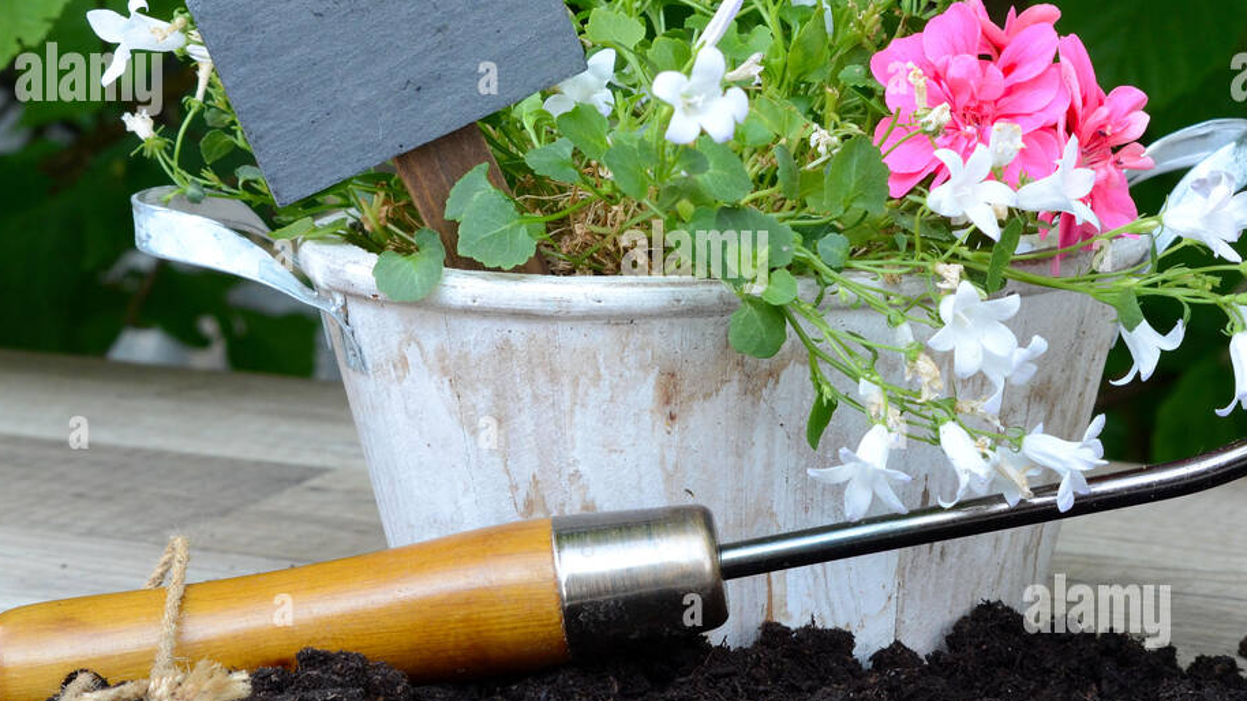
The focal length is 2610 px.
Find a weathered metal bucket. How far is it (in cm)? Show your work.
Location: (640, 416)
Endpoints: (143, 247), (1048, 531)
Size in the image = sqrt((1048 - 143)^2 + (531 - 247)^2) = 949 px
Physical size: about 20.1 cm
Depth = focal length * physical size / size in the image = 2610 * 20.1 / 949 = 55.3 cm
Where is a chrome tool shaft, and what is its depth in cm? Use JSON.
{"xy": [1216, 471], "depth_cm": 52.9}
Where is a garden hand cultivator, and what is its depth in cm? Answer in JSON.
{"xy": [688, 573], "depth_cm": 52.1}
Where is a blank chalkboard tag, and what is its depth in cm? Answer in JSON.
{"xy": [392, 44], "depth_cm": 52.9}
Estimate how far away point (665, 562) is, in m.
0.523
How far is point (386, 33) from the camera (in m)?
0.528
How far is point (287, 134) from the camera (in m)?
0.527
